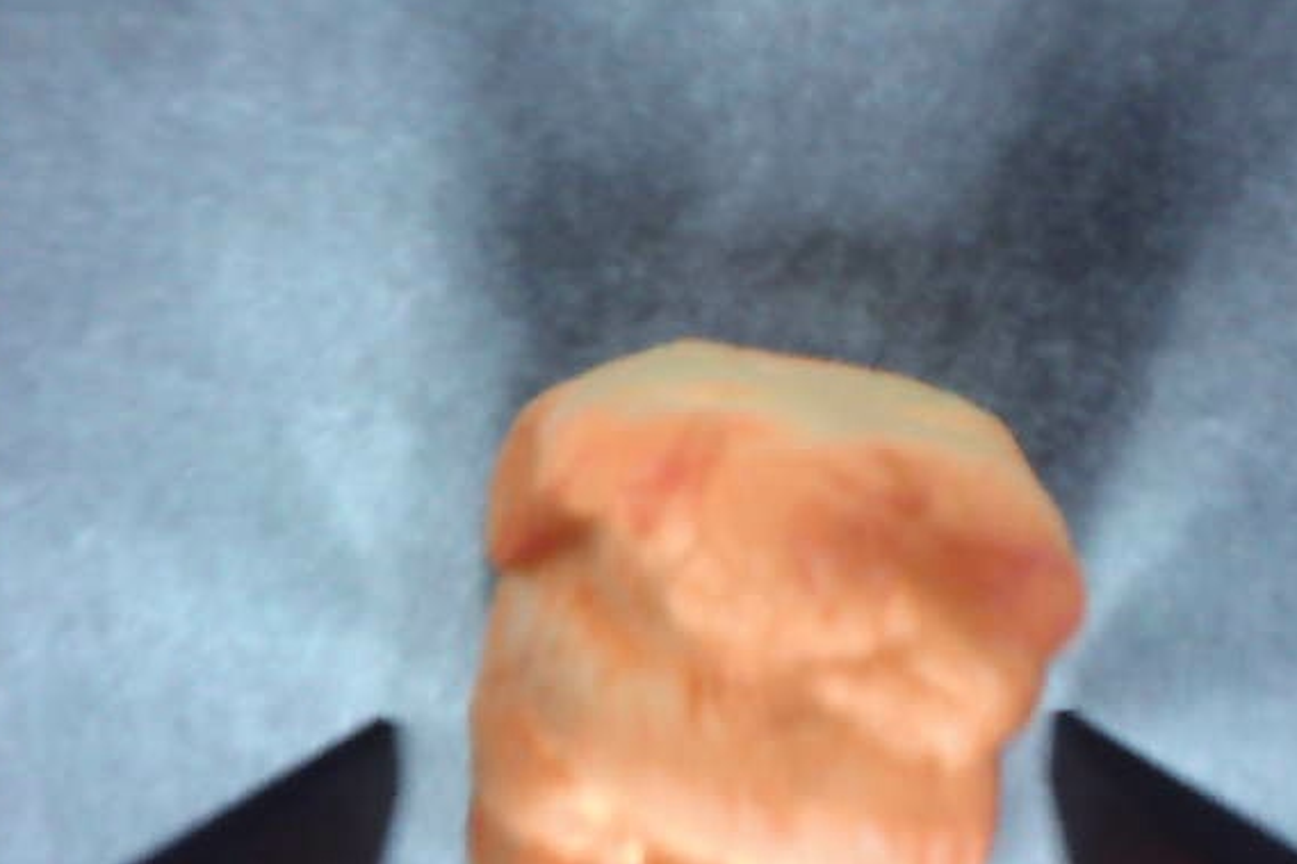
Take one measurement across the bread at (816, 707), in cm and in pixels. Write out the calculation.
Physical size ~ 5.1 cm
Opposite edges: (478, 693), (1029, 717)
Apparent size = sqrt((1029 - 478)**2 + (717 - 693)**2) = 552 px
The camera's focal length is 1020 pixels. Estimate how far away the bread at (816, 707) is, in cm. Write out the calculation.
Distance from the camera = focal length * physical size / apparent size = 1020 * 5.1 / 552 = 9.4 cm
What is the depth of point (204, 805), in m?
0.162
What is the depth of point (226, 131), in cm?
11.9
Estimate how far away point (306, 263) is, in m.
0.124
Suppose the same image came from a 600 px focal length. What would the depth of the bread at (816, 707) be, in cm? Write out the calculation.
Distance from the camera = focal length * physical size / apparent size = 600 * 5.1 / 552 = 5.5 cm
